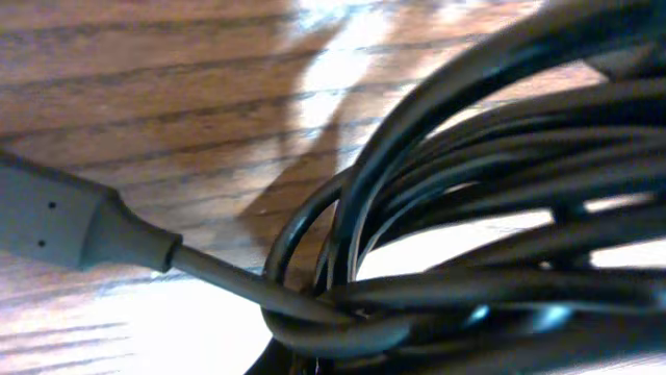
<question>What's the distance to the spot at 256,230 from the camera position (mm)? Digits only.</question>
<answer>80</answer>
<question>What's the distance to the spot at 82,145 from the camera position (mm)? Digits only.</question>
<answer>62</answer>
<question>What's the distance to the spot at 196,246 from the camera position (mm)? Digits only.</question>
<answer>78</answer>
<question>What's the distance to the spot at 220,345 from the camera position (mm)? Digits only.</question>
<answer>95</answer>
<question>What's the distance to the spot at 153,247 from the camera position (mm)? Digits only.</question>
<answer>66</answer>
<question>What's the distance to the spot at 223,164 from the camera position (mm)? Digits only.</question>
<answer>71</answer>
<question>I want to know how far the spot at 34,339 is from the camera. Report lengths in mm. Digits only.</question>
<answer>78</answer>
